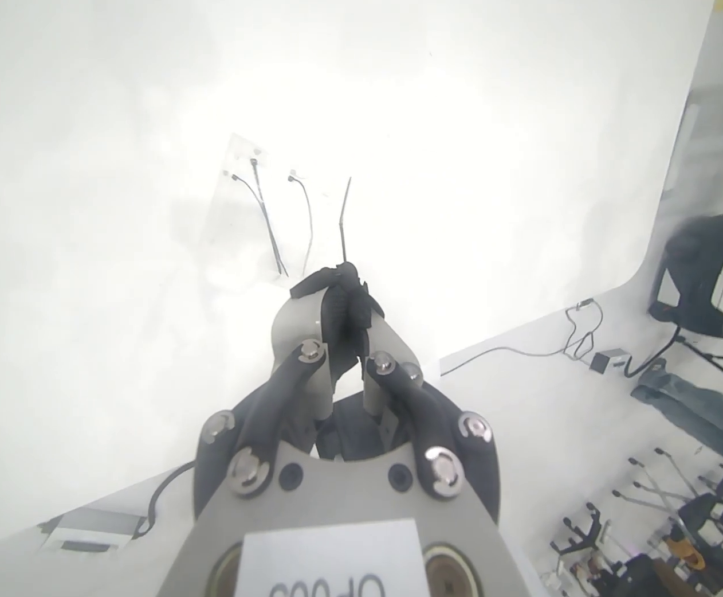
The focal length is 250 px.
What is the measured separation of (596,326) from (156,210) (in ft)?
7.212

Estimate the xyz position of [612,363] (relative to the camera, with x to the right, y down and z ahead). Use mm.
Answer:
(1638, 427, 1769)

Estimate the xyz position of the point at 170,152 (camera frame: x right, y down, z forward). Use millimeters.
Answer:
(-147, -112, 187)

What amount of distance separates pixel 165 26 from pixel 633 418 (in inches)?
134.26

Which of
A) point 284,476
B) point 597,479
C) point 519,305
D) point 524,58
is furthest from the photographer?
point 597,479

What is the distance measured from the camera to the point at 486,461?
2.67 inches

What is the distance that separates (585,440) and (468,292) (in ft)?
8.685

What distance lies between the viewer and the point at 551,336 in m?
1.555

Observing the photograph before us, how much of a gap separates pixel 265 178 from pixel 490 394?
168.5 cm

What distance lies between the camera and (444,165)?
0.274 metres

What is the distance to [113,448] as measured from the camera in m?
0.237

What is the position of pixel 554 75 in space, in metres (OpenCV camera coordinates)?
(0.209, -0.243, 0.287)

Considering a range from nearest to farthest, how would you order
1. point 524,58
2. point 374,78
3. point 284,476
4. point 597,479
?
point 284,476, point 374,78, point 524,58, point 597,479

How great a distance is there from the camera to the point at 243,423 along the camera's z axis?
0.247ft

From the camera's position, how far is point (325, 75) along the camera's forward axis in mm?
209

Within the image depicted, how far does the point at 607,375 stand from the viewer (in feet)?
6.235

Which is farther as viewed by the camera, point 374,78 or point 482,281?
point 482,281

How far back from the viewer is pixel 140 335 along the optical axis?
217 millimetres

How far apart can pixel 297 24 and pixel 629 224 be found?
52.4cm

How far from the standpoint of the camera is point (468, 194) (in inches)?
11.64

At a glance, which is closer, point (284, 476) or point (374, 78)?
point (284, 476)

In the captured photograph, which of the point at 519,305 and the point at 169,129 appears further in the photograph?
the point at 519,305

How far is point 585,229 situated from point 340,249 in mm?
368
